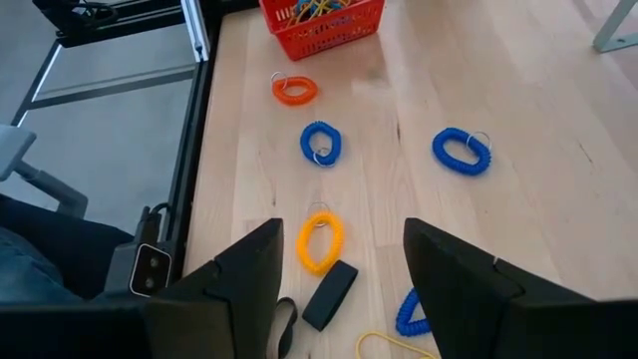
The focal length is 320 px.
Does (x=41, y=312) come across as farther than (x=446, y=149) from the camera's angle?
No

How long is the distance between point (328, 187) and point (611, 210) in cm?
24.8

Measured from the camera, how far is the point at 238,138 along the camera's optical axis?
1.279ft

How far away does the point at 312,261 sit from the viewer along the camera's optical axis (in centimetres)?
29.7

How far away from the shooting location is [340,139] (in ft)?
1.158

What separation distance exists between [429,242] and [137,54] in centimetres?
233.1

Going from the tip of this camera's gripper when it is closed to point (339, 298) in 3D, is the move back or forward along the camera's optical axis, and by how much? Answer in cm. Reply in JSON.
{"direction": "forward", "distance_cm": 15.9}

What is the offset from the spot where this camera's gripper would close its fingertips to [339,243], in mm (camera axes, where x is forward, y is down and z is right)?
(188, 42, 9)

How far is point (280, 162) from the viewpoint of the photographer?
0.361 meters

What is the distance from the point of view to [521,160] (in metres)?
0.310

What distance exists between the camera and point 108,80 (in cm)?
188.6

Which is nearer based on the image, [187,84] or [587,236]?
[587,236]

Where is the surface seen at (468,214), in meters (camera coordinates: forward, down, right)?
(0.294, 0.034, 0.137)

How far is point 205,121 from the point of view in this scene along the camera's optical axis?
1.369 ft

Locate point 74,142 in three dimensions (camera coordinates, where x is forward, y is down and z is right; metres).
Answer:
(1.674, -0.187, -1.271)

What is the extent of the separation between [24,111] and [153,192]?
1.201 meters

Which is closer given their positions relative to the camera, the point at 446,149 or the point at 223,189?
the point at 446,149

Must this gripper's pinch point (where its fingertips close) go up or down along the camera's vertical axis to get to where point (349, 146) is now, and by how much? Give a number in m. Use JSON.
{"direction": "up", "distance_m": 0.053}

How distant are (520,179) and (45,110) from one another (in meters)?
2.387

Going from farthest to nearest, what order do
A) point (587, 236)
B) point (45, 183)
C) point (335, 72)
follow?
1. point (45, 183)
2. point (335, 72)
3. point (587, 236)

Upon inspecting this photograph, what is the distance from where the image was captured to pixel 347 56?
0.424 m

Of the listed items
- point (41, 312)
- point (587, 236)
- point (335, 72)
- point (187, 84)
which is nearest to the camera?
point (41, 312)

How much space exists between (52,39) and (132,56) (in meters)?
0.803

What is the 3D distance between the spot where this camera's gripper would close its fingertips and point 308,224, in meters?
0.208

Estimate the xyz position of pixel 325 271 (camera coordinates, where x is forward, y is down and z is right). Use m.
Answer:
(0.292, 0.085, 0.007)

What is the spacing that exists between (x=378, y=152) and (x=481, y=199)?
0.361 ft

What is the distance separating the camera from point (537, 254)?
267mm
